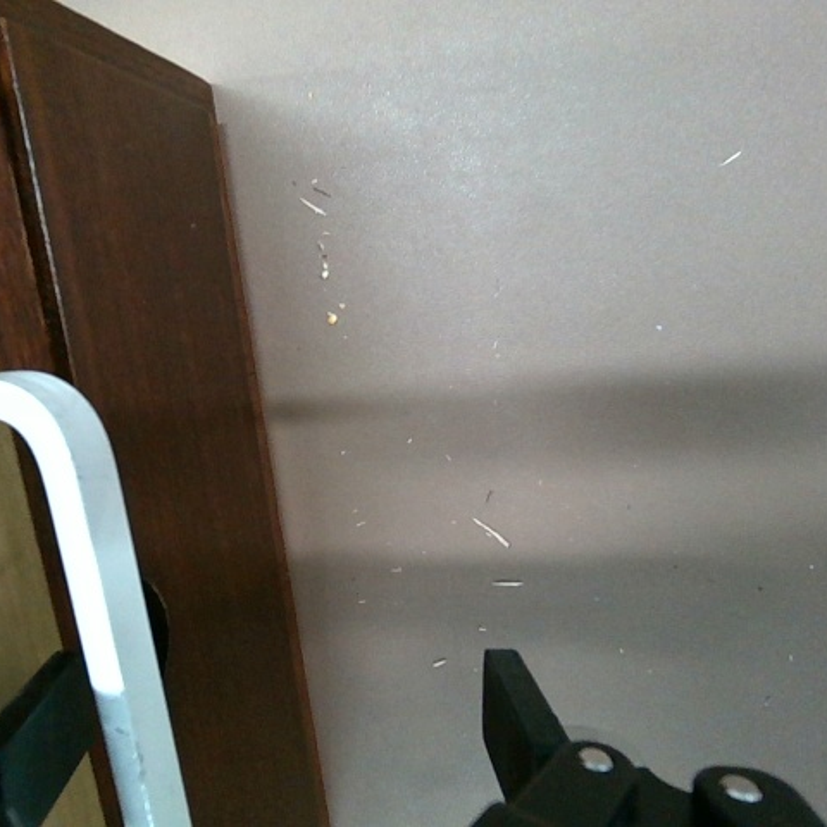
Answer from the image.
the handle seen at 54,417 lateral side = left
